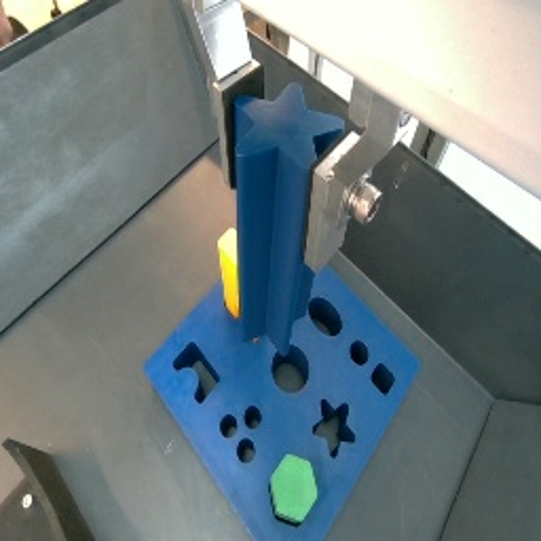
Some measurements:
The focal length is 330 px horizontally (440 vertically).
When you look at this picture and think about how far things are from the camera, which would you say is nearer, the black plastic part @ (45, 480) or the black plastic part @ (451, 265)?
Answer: The black plastic part @ (45, 480), by the look of it.
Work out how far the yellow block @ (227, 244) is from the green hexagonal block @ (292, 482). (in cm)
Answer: It comes to 17.3 cm.
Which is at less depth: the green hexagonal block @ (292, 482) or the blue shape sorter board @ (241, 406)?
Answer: Should be the green hexagonal block.
